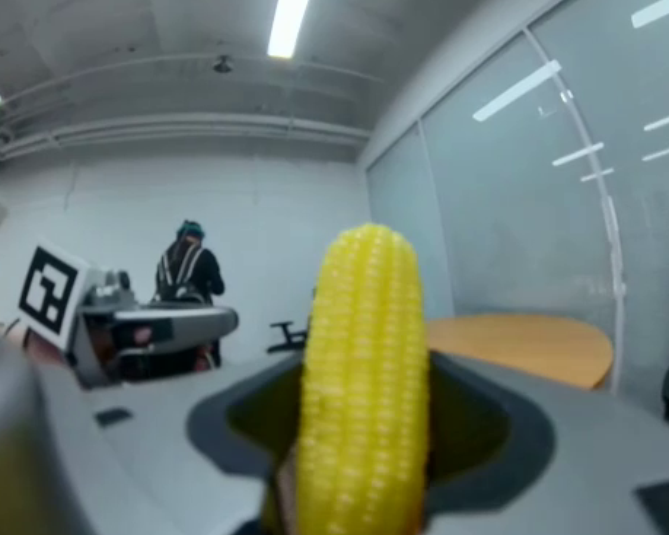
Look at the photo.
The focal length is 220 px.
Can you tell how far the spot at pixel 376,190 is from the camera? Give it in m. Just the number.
2.47

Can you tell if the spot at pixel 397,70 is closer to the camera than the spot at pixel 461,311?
nope

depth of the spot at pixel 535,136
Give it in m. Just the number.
0.75

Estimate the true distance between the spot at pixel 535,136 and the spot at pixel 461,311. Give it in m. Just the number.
1.25

